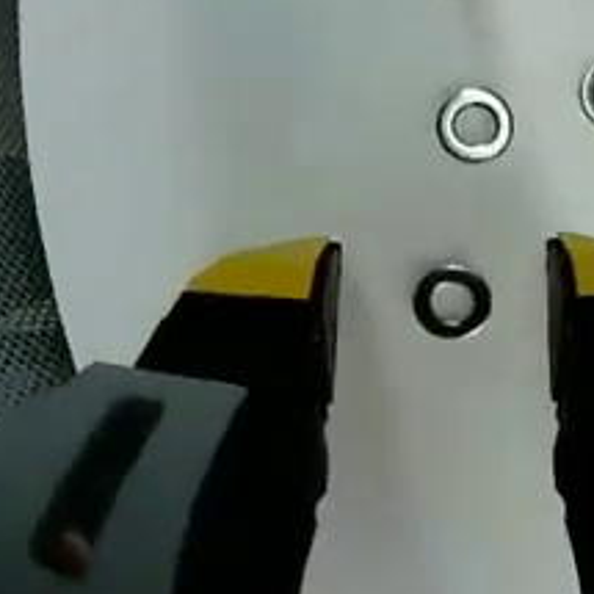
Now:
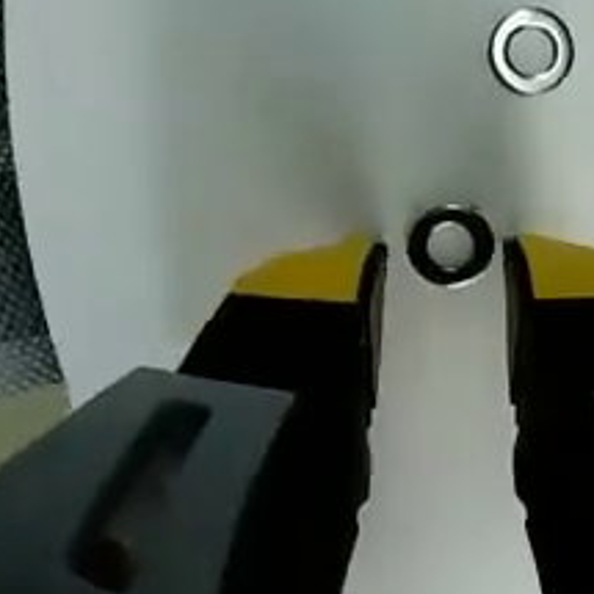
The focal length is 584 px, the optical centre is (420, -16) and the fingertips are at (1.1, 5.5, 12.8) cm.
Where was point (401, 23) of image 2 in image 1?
[359, 120]
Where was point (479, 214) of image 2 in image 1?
[471, 271]
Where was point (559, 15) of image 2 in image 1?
[495, 89]
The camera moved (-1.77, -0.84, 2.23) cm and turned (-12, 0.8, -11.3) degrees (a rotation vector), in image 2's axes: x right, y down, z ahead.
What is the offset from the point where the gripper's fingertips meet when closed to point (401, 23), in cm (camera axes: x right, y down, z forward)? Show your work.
Same point in image 1: (359, 120)
Lens distortion: small
Corrected for the turn = (359, 120) rotated by (12, -0.8, 11.3) degrees = (339, -19)
Parallax in x = 339 - 401 = -62 px
Pixels from centre = 339 - 420 = -81 px
Depth = (focal length × move right - pixels from centre × move ahead) / parallax = (584 × (-1.77) - (-81) × 2.23) / (-62) = (-1033.68 - (-180.63)) / (-62) = -853.05 / (-62) = 13.8 cm
Right of the camera = (x - centre x) × depth / focal length = (401 - 420) × 13.8 / 584 = -0.4 cm
Down from the camera = (y - centre y) × depth / focal length = (23 - (-16)) × 13.8 / 584 = 0.9 cm
Offset = (right, down, depth) - fingertips = (-0.4, 0.9, 13.8) - (1.1, 5.5, 12.8) = (-1.5, -4.6, 1.0) cm
Would the fingertips close on that exact spot? no
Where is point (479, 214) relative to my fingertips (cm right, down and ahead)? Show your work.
Same point in image 1: (471, 271)
Lens distortion: too large to triangulate
Depth ≈ 12.6 cm
Right of the camera ≈ 1.3 cm
Down from the camera ≈ 5.3 cm
Offset = (right, down, depth) - fingertips = (1.3, 5.3, 12.6) - (1.1, 5.5, 12.8) = (0.2, -0.2, -0.2) cm
Would the fingertips close on that exact spot? yes
